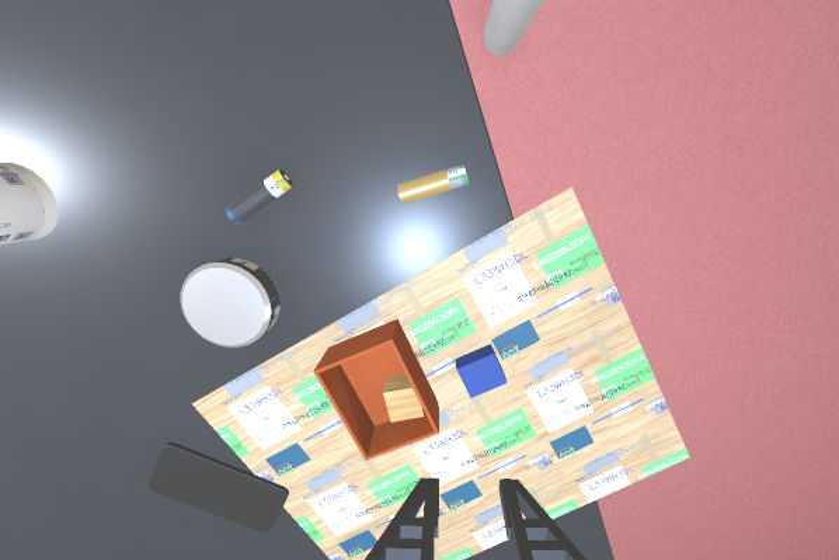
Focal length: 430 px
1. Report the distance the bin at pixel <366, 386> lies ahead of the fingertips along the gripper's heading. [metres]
about 0.317 metres
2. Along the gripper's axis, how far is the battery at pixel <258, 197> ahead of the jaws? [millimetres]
about 301 millimetres
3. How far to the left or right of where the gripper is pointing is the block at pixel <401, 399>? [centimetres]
left by 5.3 centimetres
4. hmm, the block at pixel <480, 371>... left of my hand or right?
right
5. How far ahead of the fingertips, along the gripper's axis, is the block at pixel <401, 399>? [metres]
about 0.282 metres
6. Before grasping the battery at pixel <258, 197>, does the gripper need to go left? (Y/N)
Y
